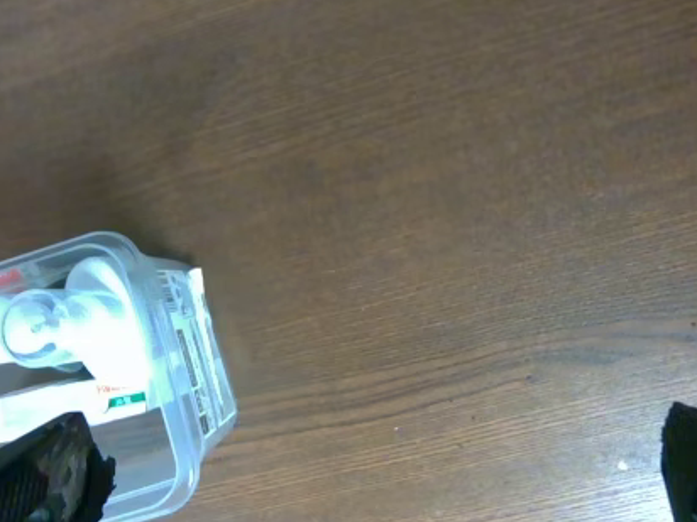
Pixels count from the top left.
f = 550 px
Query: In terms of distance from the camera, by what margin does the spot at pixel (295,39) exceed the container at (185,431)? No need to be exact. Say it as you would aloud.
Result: nine centimetres
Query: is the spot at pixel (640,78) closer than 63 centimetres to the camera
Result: yes
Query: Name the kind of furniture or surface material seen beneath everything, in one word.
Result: wood
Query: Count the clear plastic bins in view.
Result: just one
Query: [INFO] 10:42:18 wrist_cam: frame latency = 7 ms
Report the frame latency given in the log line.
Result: 7 ms
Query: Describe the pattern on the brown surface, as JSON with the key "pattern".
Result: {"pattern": "wood grain"}
